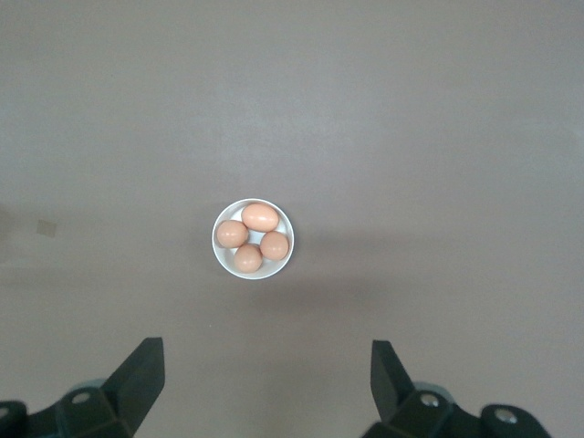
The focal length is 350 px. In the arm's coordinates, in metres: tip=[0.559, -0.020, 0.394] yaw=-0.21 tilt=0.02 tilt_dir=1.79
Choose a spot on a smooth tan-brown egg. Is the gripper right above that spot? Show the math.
Smooth tan-brown egg: pixel (275, 245)
Spot straight below the gripper: (286, 237)
Offset right in the picture ≈ -0.017 m
Offset up in the picture ≈ -0.010 m
Picture right, in the arm's axes = (cos(yaw), sin(yaw)) = (cos(-0.21), sin(-0.21)) = (0.978, -0.208)
Picture up, in the arm's axes = (-sin(yaw), cos(yaw)) = (0.208, 0.978)
Move = offset right × picture right + offset up × picture up = -0.017 × (0.978, -0.208) + (-0.010) × (0.208, 0.978) = (-0.019, -0.006) m
Goal = tip + move = (0.559, -0.020) + (-0.019, -0.006) = (0.540, -0.026) m
Length of the move = √((-0.019)² + (-0.006)²) = 0.01992 m
Lined up (within 0.02 m)? 0.01992 < 0.02, so yes
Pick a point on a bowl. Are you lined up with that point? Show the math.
Bowl: pixel (232, 213)
Spot straight below the gripper: (286, 237)
Offset right in the picture ≈ -0.083 m
Offset up in the picture ≈ 0.034 m
Picture right, in the arm's axes = (cos(yaw), sin(yaw)) = (cos(-0.21), sin(-0.21)) = (0.978, -0.208)
Picture up, in the arm's axes = (-sin(yaw), cos(yaw)) = (0.208, 0.978)
Move = offset right × picture right + offset up × picture up = -0.083 × (0.978, -0.208) + 0.034 × (0.208, 0.978) = (-0.074, 0.051) m
Goal = tip + move = (0.559, -0.020) + (-0.074, 0.051) = (0.485, 0.031) m
Length of the move = √((-0.074)² + 0.051²) = 0.090 m
Lined up (within 0.02 m)? 0.090 ≥ 0.02, so no
